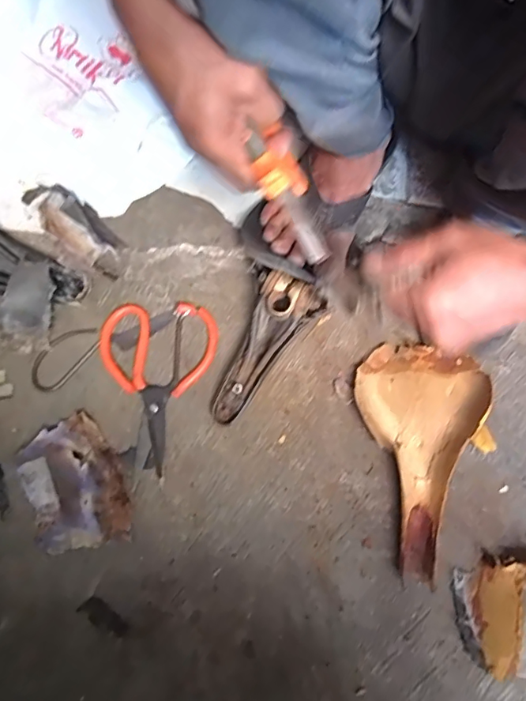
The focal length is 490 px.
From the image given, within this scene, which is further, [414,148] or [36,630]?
[414,148]

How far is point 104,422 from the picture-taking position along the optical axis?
1.776ft

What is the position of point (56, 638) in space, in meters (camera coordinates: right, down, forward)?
(-0.192, 0.271, 0.479)

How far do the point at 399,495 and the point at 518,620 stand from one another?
157 millimetres

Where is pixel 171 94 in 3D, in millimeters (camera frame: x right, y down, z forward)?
(-59, -168, 331)

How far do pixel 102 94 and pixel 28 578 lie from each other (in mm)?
529

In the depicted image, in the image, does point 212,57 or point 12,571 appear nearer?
point 212,57

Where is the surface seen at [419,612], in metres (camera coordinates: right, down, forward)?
(0.155, 0.257, 0.473)

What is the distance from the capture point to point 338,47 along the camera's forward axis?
35.9cm

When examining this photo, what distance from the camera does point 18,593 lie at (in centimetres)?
49.6

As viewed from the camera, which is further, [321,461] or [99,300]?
[99,300]

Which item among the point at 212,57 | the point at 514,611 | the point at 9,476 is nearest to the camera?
the point at 212,57

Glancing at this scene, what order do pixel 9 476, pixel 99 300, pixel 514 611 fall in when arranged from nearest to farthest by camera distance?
pixel 514 611
pixel 9 476
pixel 99 300

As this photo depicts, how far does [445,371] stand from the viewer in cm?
52.6

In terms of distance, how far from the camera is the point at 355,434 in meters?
0.525

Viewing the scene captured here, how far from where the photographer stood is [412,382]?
1.729 ft

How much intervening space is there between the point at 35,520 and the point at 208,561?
0.180m

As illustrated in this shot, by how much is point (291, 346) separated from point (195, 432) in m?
0.142

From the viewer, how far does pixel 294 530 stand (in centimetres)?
50.3

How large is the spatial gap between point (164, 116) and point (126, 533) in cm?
47.1

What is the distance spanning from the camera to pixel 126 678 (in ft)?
1.538

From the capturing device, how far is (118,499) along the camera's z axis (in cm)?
50.3

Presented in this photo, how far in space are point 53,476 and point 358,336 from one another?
1.155ft
